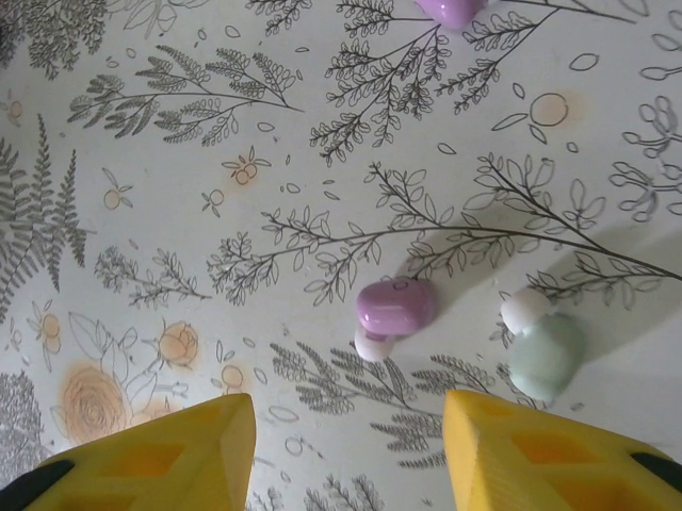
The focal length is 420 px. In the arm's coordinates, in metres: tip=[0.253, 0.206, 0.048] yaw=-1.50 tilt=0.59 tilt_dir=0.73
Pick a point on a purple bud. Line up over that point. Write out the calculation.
Purple bud: pixel (395, 307)
Spot straight below the gripper: (393, 373)
Gap right in the picture ≈ 0.005 m
Gap up in the picture ≈ 0.022 m
Picture right, in the arm's axes = (cos(yaw), sin(yaw)) = (cos(-1.50), sin(-1.50)) = (0.071, -0.997)
Picture up, in the arm's axes = (-sin(yaw), cos(yaw)) = (0.997, 0.071)
Move = gap right × picture right + gap up × picture up = 0.005 × (0.071, -0.997) + 0.022 × (0.997, 0.071) = (0.022, -0.003) m
Goal = tip + move = (0.253, 0.206) + (0.022, -0.003) = (0.275, 0.203) m
Distance to move = √(0.022² + (-0.003)²) = 0.022 m
Already lined up (within 0.02 m)? 0.022 ≥ 0.02, so no
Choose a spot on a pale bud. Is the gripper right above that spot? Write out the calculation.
Pale bud: pixel (545, 356)
Spot straight below the gripper: (393, 373)
Gap right in the picture ≈ 0.042 m
Gap up in the picture ≈ 0.008 m
Picture right, in the arm's axes = (cos(yaw), sin(yaw)) = (cos(-1.50), sin(-1.50)) = (0.071, -0.997)
Picture up, in the arm's axes = (-sin(yaw), cos(yaw)) = (0.997, 0.071)
Move = gap right × picture right + gap up × picture up = 0.042 × (0.071, -0.997) + 0.008 × (0.997, 0.071) = (0.011, -0.041) m
Goal = tip + move = (0.253, 0.206) + (0.011, -0.041) = (0.264, 0.165) m
Distance to move = √(0.011² + (-0.041)²) = 0.042 m
Lined up (within 0.02 m)? 0.042 ≥ 0.02, so no
